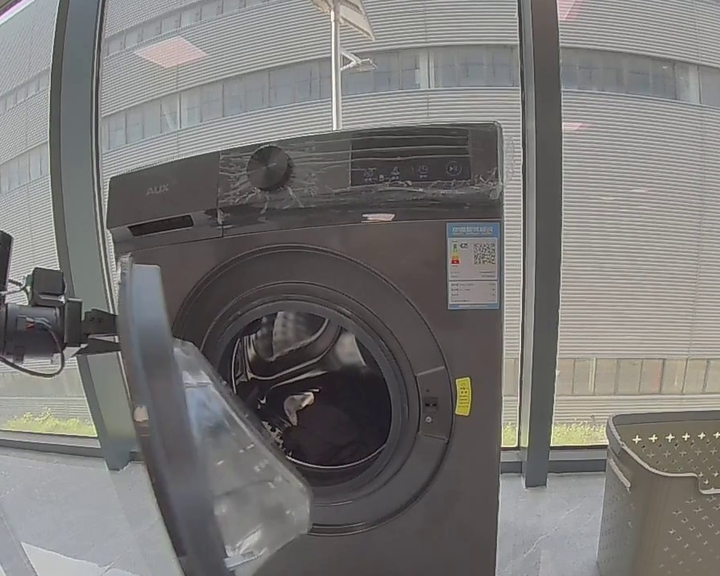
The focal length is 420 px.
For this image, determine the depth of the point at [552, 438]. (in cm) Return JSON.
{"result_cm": 109.8}
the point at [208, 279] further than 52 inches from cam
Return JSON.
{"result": false}
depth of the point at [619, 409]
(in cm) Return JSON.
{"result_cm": 104.3}
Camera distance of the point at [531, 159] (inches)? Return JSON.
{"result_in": 38.5}
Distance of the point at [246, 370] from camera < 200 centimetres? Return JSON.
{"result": true}
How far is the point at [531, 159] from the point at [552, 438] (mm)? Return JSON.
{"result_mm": 794}
